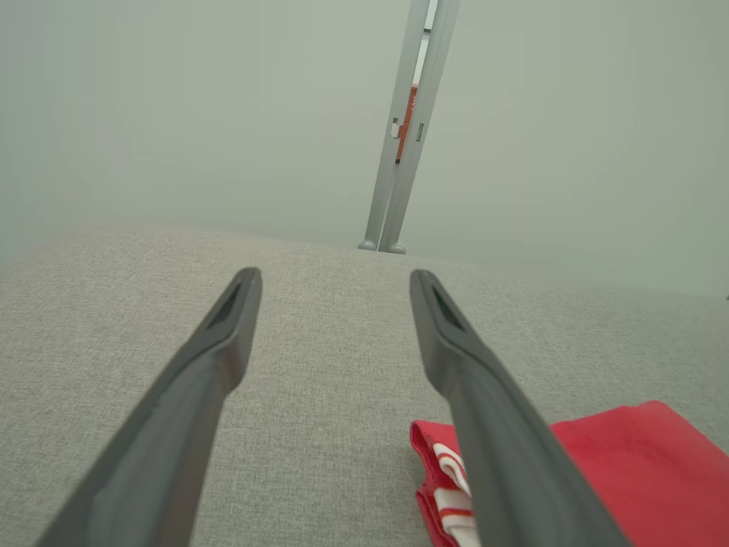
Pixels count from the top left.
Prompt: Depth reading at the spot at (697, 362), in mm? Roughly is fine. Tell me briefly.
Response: Approximately 398mm.

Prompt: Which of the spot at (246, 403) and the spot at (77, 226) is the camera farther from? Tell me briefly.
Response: The farther one is the spot at (77, 226).

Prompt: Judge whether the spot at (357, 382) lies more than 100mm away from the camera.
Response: Yes

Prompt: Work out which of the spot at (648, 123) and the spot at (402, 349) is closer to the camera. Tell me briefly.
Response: The spot at (402, 349) is nearer.

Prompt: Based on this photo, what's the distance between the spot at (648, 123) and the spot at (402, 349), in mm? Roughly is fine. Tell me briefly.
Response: It comes to 805mm.

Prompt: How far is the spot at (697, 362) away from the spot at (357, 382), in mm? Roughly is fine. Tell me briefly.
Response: roughly 359mm

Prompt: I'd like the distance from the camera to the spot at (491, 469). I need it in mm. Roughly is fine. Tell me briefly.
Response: Maybe 64mm.

